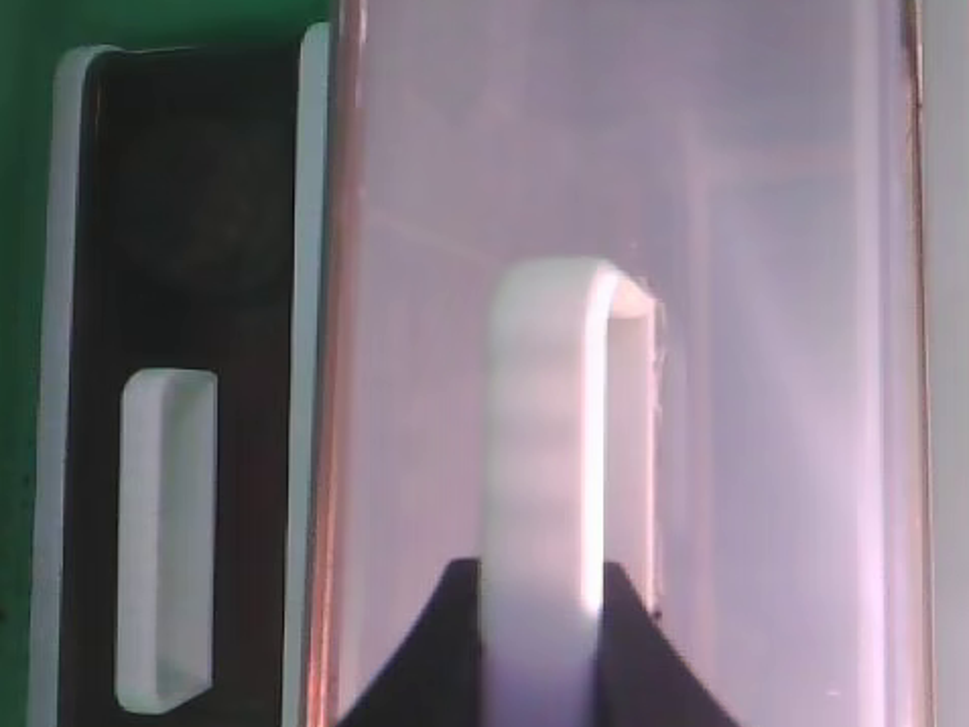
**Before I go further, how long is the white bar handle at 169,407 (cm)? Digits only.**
9.3

